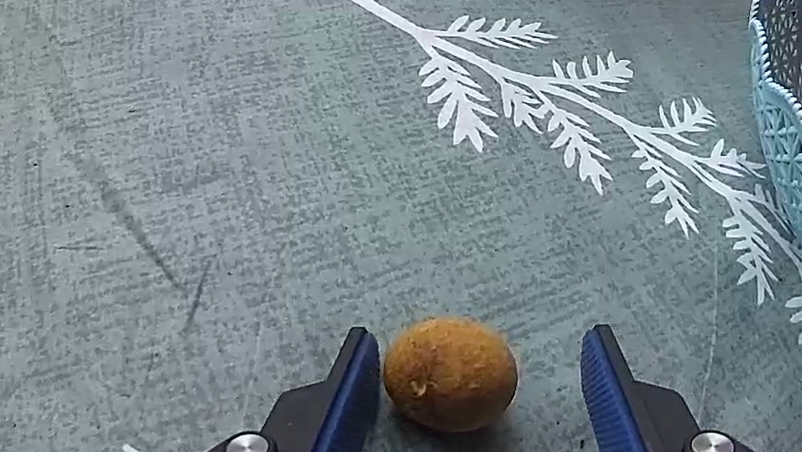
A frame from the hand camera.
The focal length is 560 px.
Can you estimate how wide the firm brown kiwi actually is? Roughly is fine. 3 cm
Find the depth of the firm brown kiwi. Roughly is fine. 11 cm
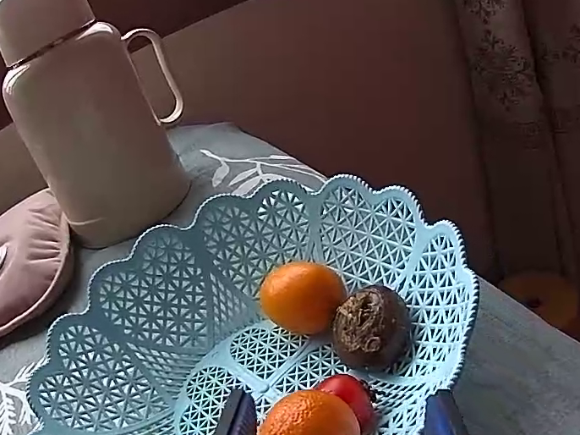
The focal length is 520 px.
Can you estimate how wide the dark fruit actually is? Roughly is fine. 4 cm
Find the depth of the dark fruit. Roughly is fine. 23 cm
